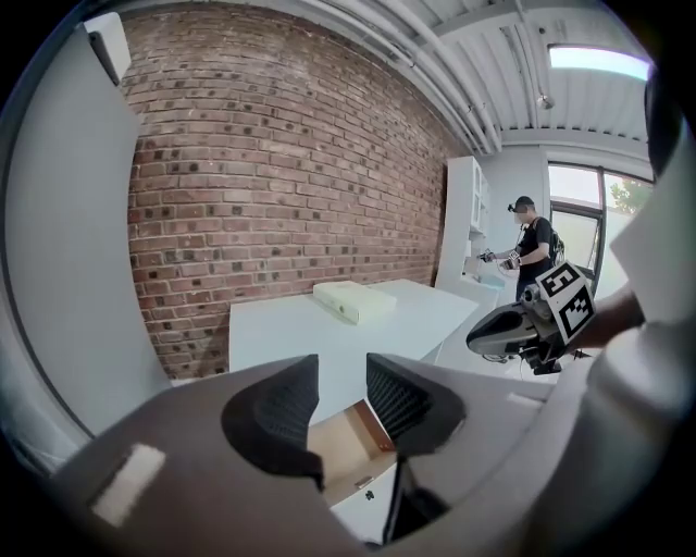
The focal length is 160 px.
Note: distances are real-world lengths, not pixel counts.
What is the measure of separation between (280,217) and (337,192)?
341mm

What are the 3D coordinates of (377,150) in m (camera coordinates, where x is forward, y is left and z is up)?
(0.912, -0.218, 0.802)

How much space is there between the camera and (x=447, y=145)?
141.7 cm

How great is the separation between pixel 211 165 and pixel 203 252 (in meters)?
0.357

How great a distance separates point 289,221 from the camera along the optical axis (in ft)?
2.389

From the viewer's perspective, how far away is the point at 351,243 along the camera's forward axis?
3.155 ft

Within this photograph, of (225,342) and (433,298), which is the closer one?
(225,342)

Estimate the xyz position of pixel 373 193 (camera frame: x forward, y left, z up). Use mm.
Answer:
(969, -184, 511)

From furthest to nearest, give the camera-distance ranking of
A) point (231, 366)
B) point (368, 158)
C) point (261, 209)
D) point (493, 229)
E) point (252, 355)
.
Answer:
point (493, 229) → point (368, 158) → point (261, 209) → point (252, 355) → point (231, 366)

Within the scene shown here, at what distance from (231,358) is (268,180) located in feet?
2.269

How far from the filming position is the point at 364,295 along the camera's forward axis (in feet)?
2.377

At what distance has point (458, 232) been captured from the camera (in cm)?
137.9

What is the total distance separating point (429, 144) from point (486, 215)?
52.07 inches

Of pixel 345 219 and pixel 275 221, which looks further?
pixel 345 219

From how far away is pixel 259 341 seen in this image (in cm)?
44.8

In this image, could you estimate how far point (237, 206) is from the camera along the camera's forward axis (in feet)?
1.916

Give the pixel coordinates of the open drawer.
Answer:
(349,446)

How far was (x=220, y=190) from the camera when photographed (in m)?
0.527
